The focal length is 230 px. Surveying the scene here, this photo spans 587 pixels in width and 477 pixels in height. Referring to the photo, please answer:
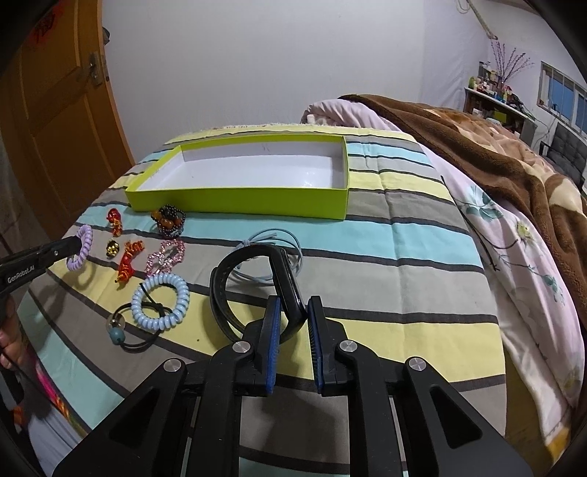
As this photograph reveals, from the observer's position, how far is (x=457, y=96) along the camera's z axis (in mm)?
1315

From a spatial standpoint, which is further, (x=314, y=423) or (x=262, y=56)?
(x=262, y=56)

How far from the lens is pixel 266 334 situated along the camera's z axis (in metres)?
0.083

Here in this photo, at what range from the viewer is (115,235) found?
224 mm

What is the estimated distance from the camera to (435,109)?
0.630 meters

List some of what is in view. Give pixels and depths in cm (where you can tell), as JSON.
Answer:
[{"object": "dark beaded bracelet", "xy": [169, 218]}, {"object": "black band", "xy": [256, 286]}, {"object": "light-blue spiral tie", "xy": [160, 300]}, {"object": "pink sparkly clip", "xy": [165, 254], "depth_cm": 19.1}, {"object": "pale blue cord", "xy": [278, 239]}]

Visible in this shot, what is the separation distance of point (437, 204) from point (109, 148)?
1243 mm

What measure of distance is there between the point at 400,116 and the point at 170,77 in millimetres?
1203

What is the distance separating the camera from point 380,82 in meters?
1.178

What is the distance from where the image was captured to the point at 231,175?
28.8cm

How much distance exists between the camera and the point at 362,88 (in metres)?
1.201

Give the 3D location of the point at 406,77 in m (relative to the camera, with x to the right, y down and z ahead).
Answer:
(0.861, -1.262, 1.172)

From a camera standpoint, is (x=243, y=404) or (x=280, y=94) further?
(x=280, y=94)

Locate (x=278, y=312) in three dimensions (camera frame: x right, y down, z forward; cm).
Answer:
(-0.6, 3.1, 10.4)

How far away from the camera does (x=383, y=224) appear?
204mm

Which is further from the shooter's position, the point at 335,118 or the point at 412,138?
the point at 335,118

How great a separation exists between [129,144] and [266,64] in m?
0.978

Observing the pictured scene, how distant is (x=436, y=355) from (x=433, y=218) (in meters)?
0.144
